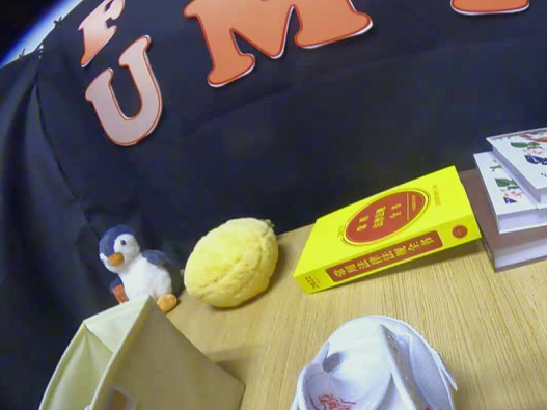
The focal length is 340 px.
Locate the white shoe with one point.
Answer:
[371, 386]

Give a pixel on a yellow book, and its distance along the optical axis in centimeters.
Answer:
[386,230], 42.5 centimeters

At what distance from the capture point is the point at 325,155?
71.5 cm

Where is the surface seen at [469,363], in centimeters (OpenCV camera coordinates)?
(16.8, 16.4, 23.5)

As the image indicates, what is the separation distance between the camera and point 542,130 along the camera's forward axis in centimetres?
45.3

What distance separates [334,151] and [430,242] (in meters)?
0.378

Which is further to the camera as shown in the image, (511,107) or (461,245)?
(511,107)

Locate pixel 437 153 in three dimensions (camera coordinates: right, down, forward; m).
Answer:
(0.316, -0.130, 0.624)

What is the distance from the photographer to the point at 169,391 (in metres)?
0.271

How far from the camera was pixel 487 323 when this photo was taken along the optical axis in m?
0.264

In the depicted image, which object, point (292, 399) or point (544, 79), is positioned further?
point (544, 79)

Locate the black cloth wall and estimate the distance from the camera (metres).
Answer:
(371, 106), 0.635 metres

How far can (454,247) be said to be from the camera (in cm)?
40.8

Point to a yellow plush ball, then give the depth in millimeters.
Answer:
(231, 262), 509 millimeters

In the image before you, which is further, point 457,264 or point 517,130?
point 517,130

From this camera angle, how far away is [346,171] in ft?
2.347

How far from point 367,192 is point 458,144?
0.224 metres

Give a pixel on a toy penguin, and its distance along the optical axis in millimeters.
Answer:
(135, 268), 682 millimeters

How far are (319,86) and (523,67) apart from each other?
40.1cm

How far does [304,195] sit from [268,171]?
10.6 cm

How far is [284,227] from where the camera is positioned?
836 mm

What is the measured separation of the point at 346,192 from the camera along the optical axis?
2.414 feet
